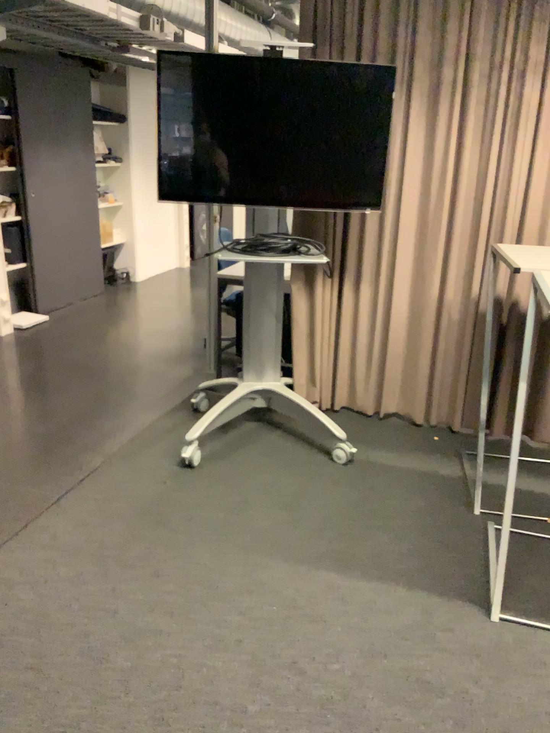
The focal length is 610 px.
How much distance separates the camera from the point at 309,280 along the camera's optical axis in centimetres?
344

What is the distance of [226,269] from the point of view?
325 cm

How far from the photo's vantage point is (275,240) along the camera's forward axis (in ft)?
9.86

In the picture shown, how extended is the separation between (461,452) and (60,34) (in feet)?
11.9

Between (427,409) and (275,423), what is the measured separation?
0.87m

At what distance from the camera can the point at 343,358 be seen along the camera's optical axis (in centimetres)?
357

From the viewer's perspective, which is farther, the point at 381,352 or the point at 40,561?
the point at 381,352

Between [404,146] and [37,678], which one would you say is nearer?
[37,678]

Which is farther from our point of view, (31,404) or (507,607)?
(31,404)

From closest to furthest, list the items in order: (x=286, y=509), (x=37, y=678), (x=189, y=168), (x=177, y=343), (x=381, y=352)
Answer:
(x=37, y=678) → (x=286, y=509) → (x=189, y=168) → (x=381, y=352) → (x=177, y=343)

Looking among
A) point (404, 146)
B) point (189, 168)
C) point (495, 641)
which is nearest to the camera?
point (495, 641)

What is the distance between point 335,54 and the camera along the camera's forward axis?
305 cm

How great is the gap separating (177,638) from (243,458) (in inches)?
48.0

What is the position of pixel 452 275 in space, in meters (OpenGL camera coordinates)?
(0.96, 0.45, -3.28)

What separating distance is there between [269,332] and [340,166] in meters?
0.94

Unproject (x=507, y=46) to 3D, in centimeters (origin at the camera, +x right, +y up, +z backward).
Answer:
(108, 145, -285)

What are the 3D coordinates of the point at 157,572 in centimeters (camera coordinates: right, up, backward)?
(-43, -79, -226)

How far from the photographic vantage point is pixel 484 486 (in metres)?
2.82

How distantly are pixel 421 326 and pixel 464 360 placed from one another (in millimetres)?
302

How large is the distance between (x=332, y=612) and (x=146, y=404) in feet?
6.52

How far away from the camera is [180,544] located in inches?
95.5

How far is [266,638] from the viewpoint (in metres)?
1.97

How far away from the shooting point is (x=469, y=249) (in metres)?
3.21
